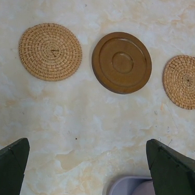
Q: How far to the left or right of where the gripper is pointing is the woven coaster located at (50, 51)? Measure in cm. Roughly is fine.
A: Left: 6 cm
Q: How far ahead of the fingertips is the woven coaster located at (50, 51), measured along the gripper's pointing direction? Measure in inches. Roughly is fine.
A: 8 in
